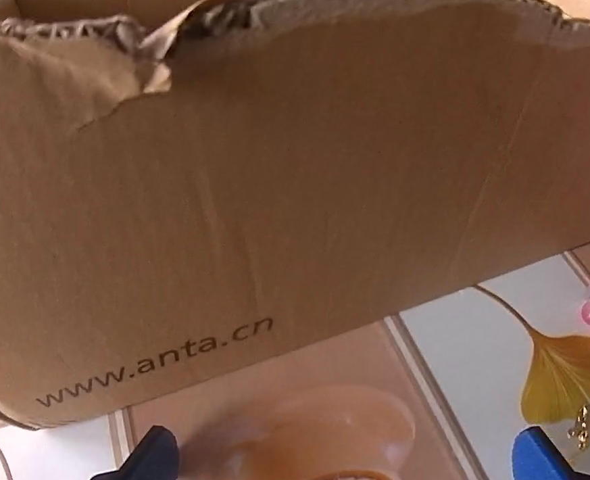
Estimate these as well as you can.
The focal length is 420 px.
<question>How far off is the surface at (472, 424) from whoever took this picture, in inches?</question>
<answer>The surface at (472, 424) sits about 4.4 inches away.</answer>
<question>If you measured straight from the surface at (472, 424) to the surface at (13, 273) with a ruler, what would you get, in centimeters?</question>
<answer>About 13.0 centimeters, straight-line.</answer>
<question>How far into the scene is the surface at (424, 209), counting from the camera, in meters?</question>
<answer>Roughly 0.104 meters from the viewpoint.</answer>
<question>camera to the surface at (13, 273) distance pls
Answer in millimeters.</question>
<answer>Looks like 69 millimeters.</answer>
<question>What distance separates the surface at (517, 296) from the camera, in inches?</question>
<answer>Looks like 5.7 inches.</answer>
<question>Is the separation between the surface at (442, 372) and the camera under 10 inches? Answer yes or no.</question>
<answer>yes</answer>
